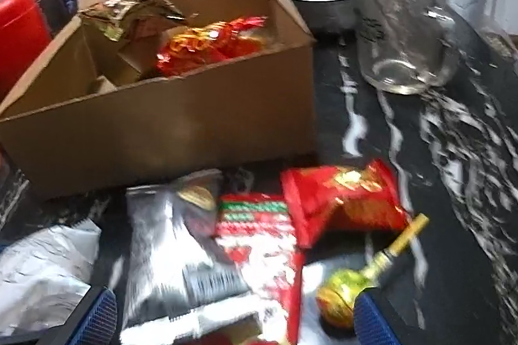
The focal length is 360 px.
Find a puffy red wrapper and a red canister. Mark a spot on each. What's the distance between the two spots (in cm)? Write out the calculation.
Puffy red wrapper: at (327, 197), depth ≈ 19.3 cm
Red canister: at (9, 33), depth ≈ 30.5 cm
Difference in the image plane ≈ 34.8 cm
Depth difference = 30.5 − 19.3 = 11.2 cm
Distance = √(difference in the image plane² + depth difference²) = √(34.8² + 11.2²) = 36.6 cm
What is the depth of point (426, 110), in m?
0.27
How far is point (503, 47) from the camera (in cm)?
126.2
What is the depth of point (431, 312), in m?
0.16
